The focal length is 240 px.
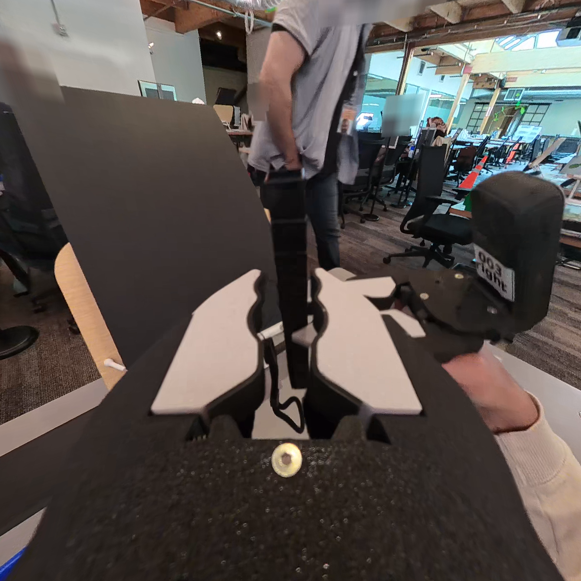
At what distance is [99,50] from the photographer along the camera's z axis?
4452mm

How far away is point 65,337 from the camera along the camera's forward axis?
1418mm

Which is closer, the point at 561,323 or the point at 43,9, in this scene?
the point at 561,323

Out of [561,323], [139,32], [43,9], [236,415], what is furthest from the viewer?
[139,32]

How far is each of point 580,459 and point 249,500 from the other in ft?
2.215

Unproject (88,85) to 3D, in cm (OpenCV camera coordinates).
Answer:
(-375.1, -381.3, 453.3)

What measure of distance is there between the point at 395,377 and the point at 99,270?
365 millimetres

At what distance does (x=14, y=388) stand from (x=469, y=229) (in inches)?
117.42

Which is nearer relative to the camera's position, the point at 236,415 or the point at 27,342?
the point at 236,415

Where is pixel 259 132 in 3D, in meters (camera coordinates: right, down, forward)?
(-0.130, -0.661, 1.022)

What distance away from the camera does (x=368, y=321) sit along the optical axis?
0.090 metres

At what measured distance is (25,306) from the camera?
161.4 cm

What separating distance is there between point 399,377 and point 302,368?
14.6 centimetres

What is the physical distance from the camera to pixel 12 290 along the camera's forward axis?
68.50 inches

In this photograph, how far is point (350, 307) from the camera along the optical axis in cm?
9.7

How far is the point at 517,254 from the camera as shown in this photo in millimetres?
139

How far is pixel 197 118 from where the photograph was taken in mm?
438

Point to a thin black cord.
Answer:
[284, 406]
